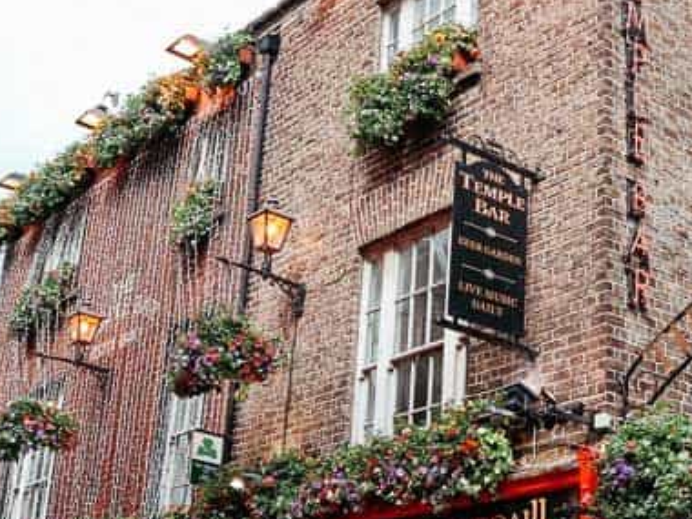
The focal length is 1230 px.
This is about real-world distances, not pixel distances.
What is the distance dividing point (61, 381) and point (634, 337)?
10640 millimetres

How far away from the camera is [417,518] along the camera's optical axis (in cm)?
1034

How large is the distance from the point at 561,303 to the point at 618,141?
1.42 metres

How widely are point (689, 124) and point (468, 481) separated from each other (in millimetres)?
3681

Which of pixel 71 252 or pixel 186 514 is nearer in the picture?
pixel 186 514

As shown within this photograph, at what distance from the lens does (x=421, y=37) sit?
1283 cm

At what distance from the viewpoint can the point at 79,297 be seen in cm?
1823

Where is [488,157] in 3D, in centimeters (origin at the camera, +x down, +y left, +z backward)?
(-84, -118, -1009)

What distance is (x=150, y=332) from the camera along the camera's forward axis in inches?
635

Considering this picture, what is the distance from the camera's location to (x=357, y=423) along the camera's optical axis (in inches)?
464

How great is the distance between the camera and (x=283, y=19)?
15382 millimetres

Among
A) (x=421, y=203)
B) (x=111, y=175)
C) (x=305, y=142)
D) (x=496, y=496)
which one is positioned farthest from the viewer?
(x=111, y=175)

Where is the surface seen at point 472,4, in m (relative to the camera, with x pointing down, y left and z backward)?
(-2.51, -1.26, -12.21)

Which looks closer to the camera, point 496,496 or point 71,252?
point 496,496

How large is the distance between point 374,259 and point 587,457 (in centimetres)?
406

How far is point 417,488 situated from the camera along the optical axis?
989 centimetres

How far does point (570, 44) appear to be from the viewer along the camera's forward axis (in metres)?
10.5

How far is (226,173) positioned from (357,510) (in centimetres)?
585

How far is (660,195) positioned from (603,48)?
1.31 m

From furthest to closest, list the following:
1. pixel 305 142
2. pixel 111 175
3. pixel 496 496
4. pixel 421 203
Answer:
pixel 111 175 > pixel 305 142 > pixel 421 203 > pixel 496 496

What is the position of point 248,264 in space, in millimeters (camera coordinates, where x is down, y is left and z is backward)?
(67, 1016, -13471)

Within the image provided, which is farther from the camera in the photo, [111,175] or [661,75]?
[111,175]

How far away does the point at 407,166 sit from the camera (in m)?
12.0
